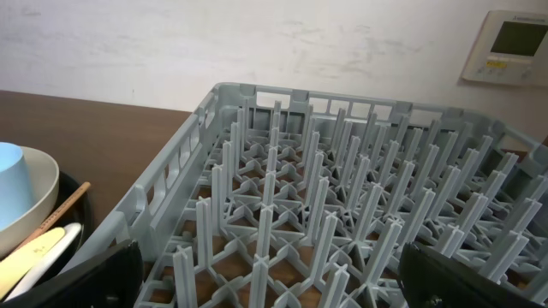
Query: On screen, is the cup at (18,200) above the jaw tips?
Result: Yes
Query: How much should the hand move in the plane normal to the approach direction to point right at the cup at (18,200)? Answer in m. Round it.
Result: Left by 0.25 metres, then down by 0.08 metres
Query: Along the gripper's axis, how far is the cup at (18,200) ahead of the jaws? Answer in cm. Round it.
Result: 15 centimetres
